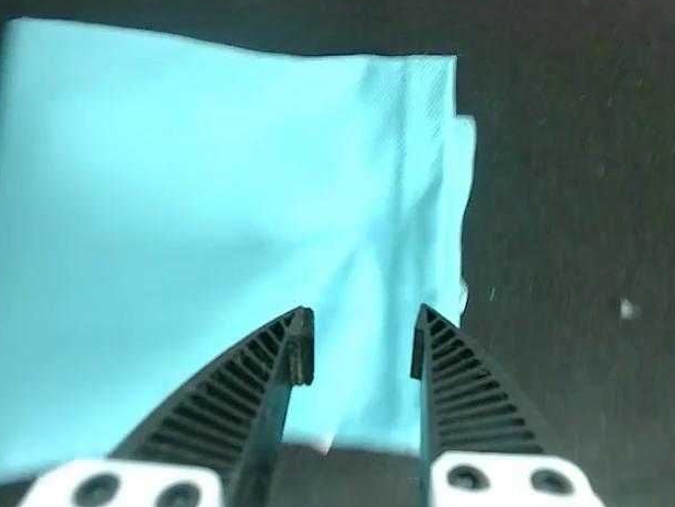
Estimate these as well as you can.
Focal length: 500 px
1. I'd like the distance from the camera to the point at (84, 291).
Approximately 17.8 cm.
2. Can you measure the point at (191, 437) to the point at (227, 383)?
Approximately 1.5 cm.
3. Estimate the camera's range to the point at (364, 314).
Approximately 20.1 cm.
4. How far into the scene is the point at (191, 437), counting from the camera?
Approximately 8.6 cm.
